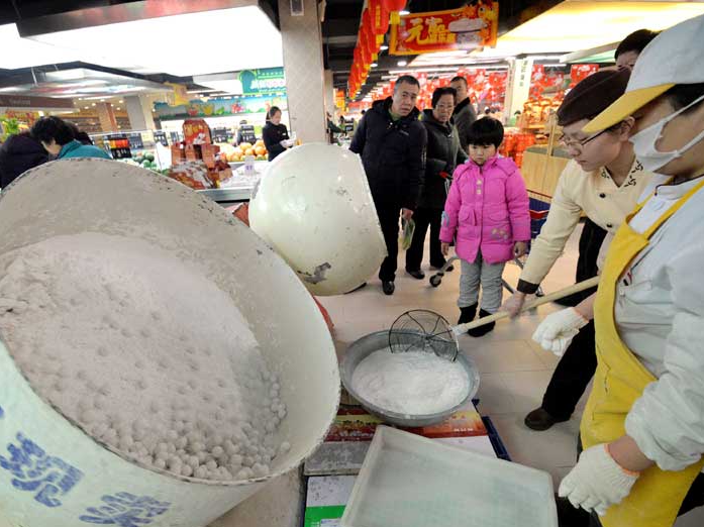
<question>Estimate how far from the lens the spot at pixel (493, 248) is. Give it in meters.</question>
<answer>Somewhere near 2.143 m.</answer>
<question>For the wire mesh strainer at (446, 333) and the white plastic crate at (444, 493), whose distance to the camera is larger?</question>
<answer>That's the wire mesh strainer.</answer>
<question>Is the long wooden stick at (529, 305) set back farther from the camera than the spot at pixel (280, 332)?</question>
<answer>Yes</answer>
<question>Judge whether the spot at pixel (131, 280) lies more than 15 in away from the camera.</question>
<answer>Yes</answer>
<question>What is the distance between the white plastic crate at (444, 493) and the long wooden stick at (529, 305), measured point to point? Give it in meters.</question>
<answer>Approximately 0.638 m.</answer>
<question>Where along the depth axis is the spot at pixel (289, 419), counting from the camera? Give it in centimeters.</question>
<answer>The depth is 91.7 cm.</answer>
